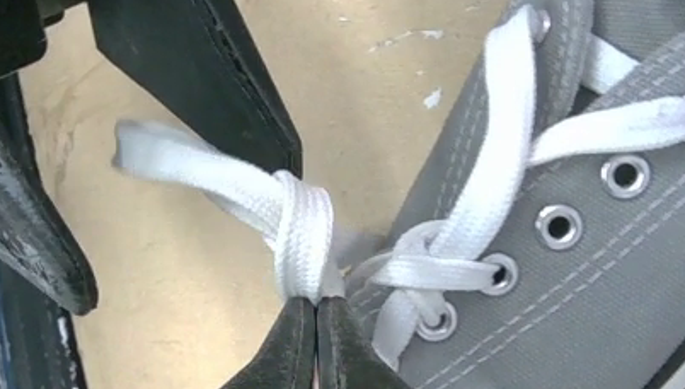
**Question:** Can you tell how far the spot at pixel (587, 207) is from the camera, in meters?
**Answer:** 0.152 m.

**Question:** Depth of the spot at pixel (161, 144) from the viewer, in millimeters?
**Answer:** 162 mm from the camera.

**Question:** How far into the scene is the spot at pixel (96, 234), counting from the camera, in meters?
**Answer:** It's about 0.366 m away.

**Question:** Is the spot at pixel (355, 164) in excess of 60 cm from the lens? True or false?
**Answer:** false

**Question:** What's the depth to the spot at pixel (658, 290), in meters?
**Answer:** It's 0.151 m away.

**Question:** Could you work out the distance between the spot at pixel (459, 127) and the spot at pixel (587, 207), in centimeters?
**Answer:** I get 3.8 cm.

